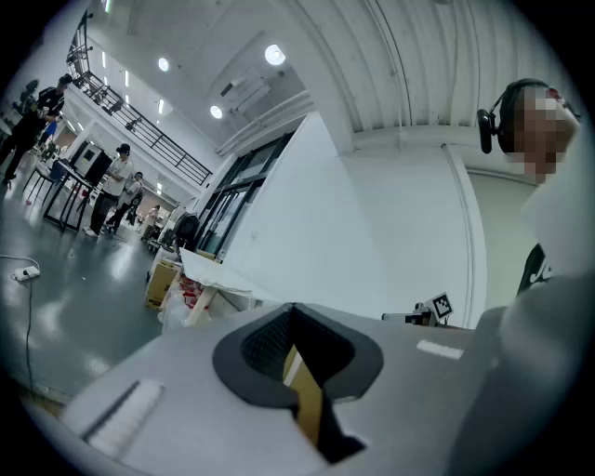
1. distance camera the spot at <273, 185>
Roughly 2.02 metres.
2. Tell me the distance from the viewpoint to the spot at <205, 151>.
Roughly 5.33 metres.
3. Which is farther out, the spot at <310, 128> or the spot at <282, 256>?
The spot at <310, 128>.
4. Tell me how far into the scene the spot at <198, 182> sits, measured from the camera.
Roughly 5.33 metres.
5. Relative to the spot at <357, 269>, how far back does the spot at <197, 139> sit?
Roughly 4.00 metres.
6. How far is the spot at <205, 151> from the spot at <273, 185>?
Roughly 5.93 metres.
